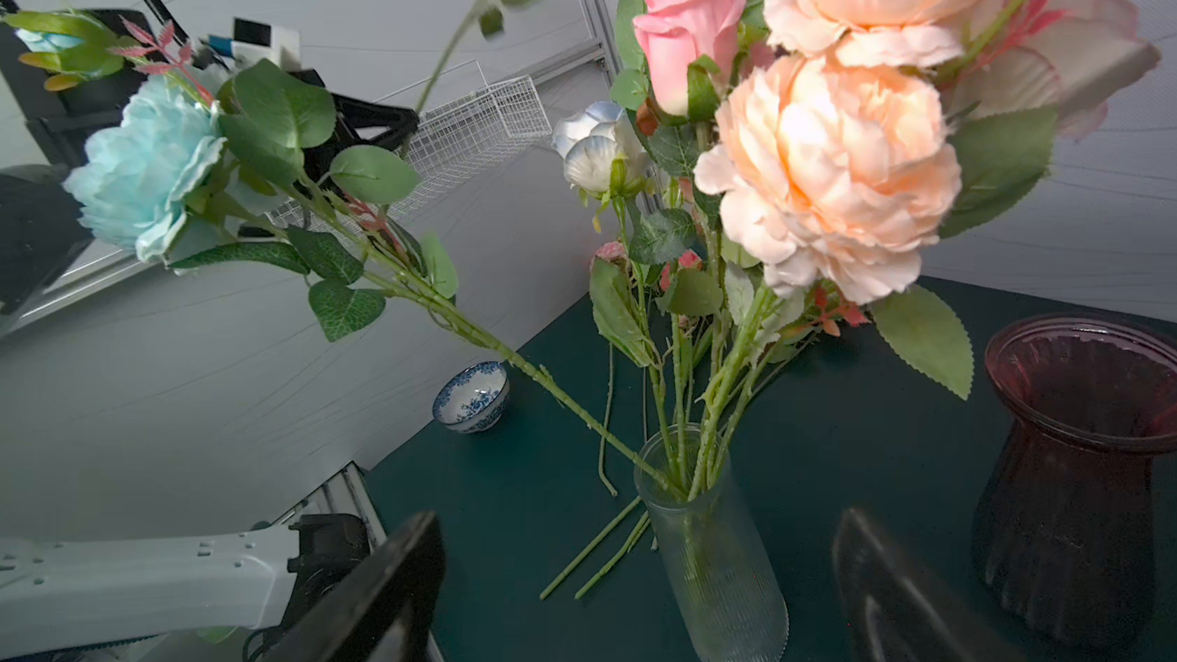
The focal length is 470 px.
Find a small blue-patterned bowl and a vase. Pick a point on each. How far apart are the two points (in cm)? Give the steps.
Small blue-patterned bowl: pixel (473, 385), depth ~ 76.7 cm
Vase: pixel (1112, 397), depth ~ 29.2 cm
Offset across the image ~ 56.3 cm
Depth offset = 76.7 - 29.2 = 47.5 cm
Total distance = sqrt(offset across the image**2 + depth offset**2) = sqrt(56.3**2 + 47.5**2) = 73.7 cm
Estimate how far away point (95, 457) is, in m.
0.581
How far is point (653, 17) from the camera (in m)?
0.208
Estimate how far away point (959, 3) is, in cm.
12.2
